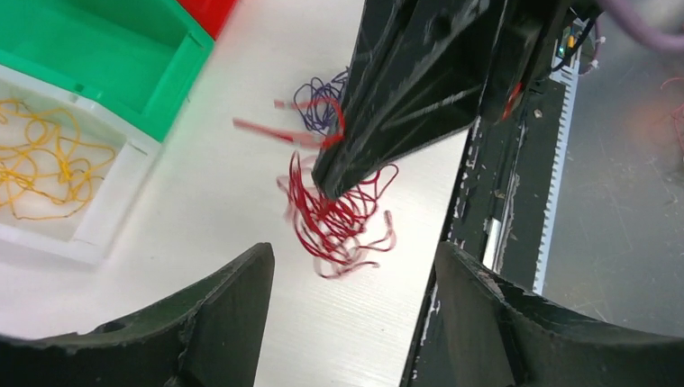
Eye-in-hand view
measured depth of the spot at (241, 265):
116 millimetres.
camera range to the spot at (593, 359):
48 millimetres.
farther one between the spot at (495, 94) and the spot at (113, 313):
The spot at (113, 313).
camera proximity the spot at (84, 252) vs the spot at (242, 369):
The spot at (242, 369).
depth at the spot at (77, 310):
349 millimetres.
